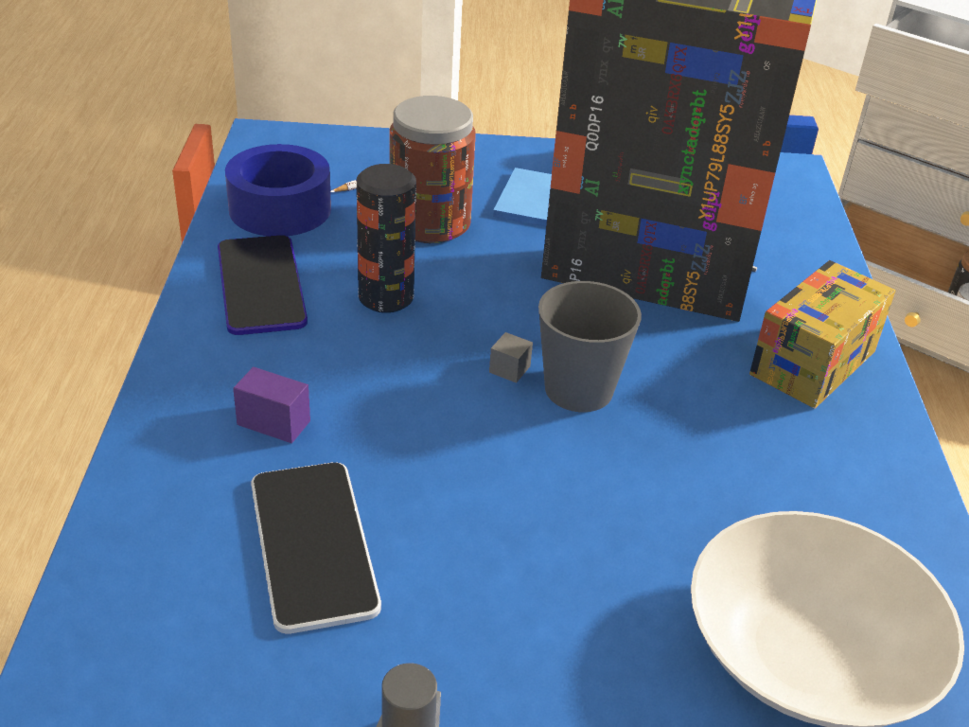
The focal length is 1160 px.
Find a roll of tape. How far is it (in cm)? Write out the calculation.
Pixel: (281, 203)
Opposite edges: (227, 190), (329, 190)
Size in the image = 329 − 227 = 102 px
Actual size ≈ 10.2 cm
Distance from the camera = focal length × actual size ÷ size in the image = 1160 × 10.2 ÷ 102 = 116.0 cm
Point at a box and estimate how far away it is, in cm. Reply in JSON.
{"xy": [820, 332], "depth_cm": 98.5}
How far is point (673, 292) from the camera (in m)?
1.114
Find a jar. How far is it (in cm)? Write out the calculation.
Pixel: (436, 163)
Opposite edges: (432, 96), (432, 242)
Size in the image = 242 − 96 = 146 px
Actual size ≈ 14.6 cm
Distance from the camera = focal length × actual size ÷ size in the image = 1160 × 14.6 ÷ 146 = 116.0 cm
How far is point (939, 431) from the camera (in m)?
2.221
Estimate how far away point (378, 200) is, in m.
1.012
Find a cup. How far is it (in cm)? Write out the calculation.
Pixel: (584, 361)
Opposite edges: (590, 281), (590, 411)
Size in the image = 411 − 281 = 130 px
Actual size ≈ 11.2 cm
Distance from the camera = focal length × actual size ÷ size in the image = 1160 × 11.2 ÷ 130 = 99.9 cm
